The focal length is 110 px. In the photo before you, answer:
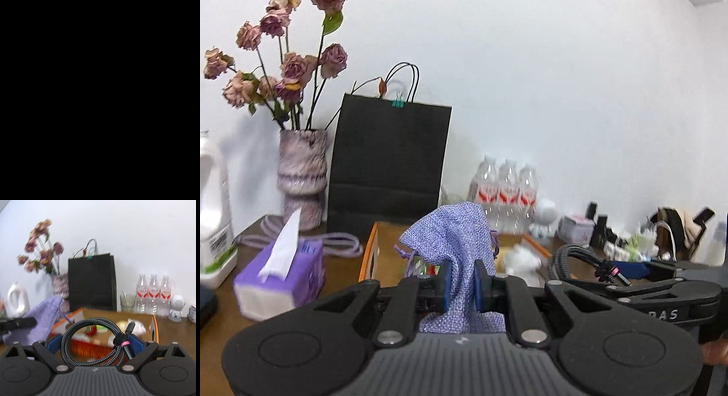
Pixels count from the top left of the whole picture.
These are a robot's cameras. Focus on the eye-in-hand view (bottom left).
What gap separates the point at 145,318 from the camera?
0.426m

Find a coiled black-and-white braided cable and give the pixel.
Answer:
(71, 332)

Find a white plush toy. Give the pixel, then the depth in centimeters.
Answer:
(139, 326), 30.7 centimeters

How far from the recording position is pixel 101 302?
56.8 centimetres

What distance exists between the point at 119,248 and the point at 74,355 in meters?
0.562

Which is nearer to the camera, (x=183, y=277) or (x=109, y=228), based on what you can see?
(x=183, y=277)

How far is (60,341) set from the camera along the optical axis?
123 millimetres

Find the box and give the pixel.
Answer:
[118,314]

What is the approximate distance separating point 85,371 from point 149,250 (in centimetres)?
62.0

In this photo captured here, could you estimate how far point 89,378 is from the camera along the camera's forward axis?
4.4 centimetres

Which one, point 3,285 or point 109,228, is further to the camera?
point 3,285

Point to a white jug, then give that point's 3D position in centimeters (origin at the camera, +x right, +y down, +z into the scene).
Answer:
(17, 299), at (-42.4, -0.1, 48.5)

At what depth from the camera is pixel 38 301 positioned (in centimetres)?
93.2

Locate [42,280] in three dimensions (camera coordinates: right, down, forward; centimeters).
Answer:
(-47.0, -15.5, 86.0)

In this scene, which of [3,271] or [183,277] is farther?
[3,271]

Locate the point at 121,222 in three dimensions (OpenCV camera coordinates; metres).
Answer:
(0.136, -0.437, 0.525)

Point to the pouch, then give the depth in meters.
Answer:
(45, 311), 0.206 meters

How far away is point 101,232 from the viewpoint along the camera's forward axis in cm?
58.6

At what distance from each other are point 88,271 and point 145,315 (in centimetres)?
34.8

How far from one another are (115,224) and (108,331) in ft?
1.894

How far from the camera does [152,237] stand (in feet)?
1.601

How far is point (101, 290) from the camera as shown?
0.554 metres
